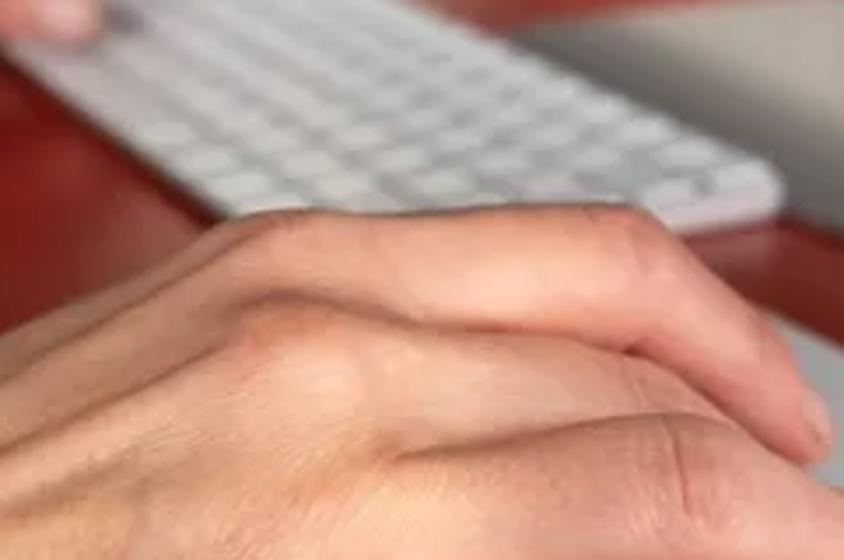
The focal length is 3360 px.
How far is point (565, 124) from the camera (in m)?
0.75
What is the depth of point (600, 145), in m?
0.74
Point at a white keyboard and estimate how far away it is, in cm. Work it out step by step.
Pixel: (362, 103)
Endpoints: (12, 47), (775, 194)
Span in the image = sqrt((775 - 12)^2 + (194 - 47)^2) = 777 px
Real span: about 17.8 cm
Distance = focal length * real span / span in the image = 3360 * 17.8 / 777 = 77.0 cm
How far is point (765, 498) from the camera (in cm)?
54.5
